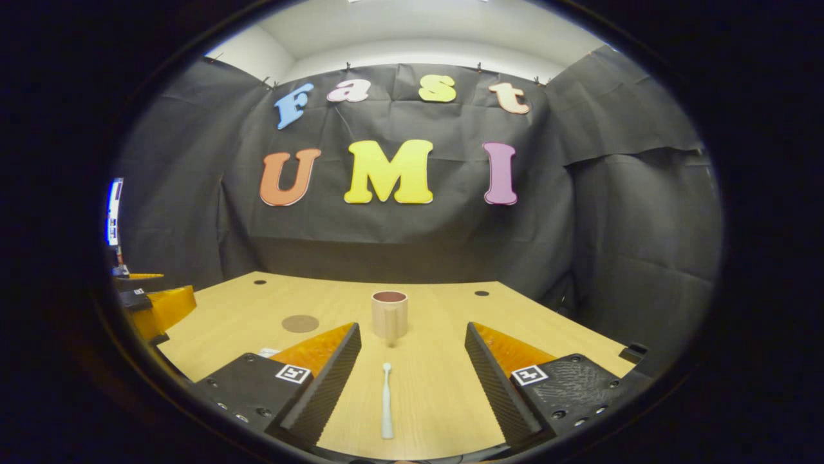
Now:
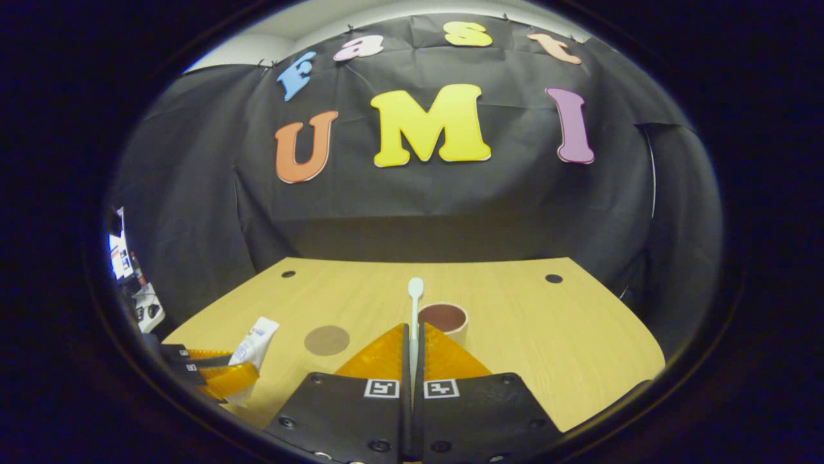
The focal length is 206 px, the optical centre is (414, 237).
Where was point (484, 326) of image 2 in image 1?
[423, 322]
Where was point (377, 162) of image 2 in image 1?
[346, 199]
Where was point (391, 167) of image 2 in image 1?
[356, 203]
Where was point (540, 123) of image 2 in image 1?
[474, 173]
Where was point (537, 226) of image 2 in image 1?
[467, 254]
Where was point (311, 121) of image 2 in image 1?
[298, 154]
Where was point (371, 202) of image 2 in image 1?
[337, 229]
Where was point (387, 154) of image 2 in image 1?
[354, 193]
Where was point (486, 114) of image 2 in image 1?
[434, 166]
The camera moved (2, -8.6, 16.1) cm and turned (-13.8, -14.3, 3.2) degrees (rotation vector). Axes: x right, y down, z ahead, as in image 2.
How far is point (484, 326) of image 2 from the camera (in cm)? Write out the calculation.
In image 1: (423, 322)
Lens distortion: too large to triangulate
Depth ≈ 34.3 cm
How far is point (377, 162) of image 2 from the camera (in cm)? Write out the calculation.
In image 1: (346, 199)
Lens distortion: too large to triangulate
Depth ≈ 59.8 cm
